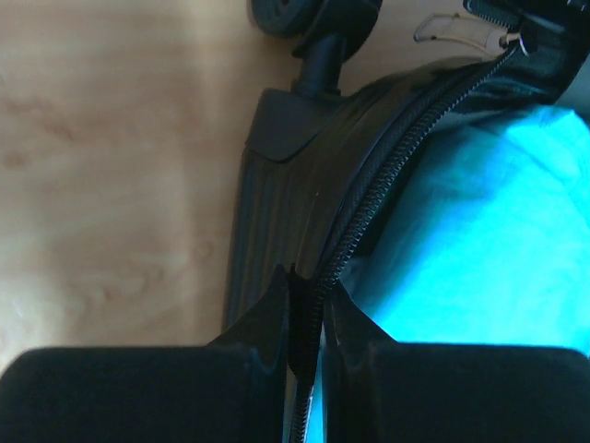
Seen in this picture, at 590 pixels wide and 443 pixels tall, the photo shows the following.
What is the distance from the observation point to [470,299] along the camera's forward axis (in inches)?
7.91

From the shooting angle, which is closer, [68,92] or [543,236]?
[68,92]

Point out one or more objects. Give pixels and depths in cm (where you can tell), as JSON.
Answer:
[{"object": "wheel", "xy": [283, 14]}, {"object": "zipper", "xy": [399, 157], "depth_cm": 10.8}]

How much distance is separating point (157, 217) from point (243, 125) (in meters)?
0.064

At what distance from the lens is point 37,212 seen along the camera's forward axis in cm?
17.2

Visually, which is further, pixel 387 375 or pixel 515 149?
pixel 515 149

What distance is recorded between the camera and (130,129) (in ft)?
0.597

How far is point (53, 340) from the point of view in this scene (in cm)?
19.1

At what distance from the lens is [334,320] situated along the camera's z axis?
93 millimetres

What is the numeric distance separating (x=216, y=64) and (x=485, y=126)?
13.9cm

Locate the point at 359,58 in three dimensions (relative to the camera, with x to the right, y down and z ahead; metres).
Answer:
(0.039, -0.098, 0.238)

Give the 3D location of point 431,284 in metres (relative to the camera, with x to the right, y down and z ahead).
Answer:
(0.068, 0.031, 0.194)

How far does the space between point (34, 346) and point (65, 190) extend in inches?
2.94

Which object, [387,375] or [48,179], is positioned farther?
[48,179]

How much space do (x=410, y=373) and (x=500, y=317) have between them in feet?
0.684

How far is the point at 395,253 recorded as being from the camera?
0.193 meters

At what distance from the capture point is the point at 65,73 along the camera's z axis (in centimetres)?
16.3

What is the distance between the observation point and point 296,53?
0.672 feet
